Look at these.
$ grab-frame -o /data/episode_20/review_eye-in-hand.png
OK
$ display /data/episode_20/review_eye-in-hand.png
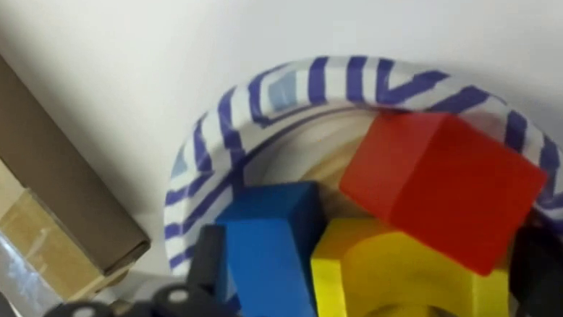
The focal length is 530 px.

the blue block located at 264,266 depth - 19.1 centimetres.
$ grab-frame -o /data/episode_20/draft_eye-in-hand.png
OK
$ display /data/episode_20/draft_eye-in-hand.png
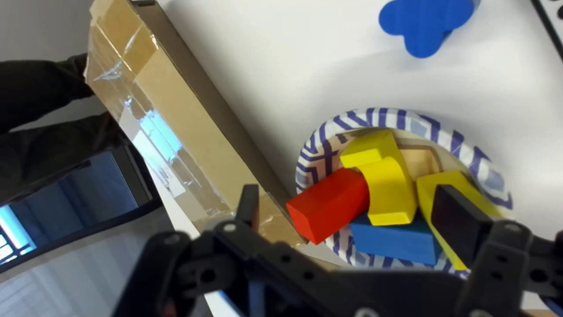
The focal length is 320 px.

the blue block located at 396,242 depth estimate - 22.6 centimetres.
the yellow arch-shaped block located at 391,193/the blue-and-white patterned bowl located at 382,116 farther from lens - The yellow arch-shaped block.
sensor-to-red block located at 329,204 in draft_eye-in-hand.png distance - 23.1 centimetres.
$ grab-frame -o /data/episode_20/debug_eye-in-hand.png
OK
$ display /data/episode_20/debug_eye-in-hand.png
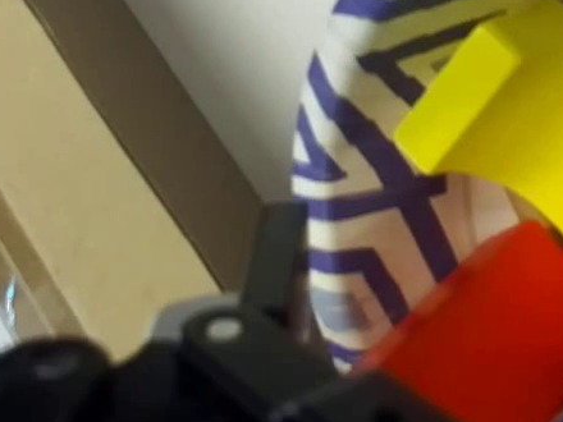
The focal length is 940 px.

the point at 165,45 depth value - 29.3 centimetres.
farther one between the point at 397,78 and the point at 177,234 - The point at 177,234.
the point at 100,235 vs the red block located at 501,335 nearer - The red block located at 501,335.
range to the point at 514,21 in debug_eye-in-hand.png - 16.2 centimetres.
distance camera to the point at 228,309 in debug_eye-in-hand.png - 12.2 centimetres.
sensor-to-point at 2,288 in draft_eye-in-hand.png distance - 58.8 centimetres.
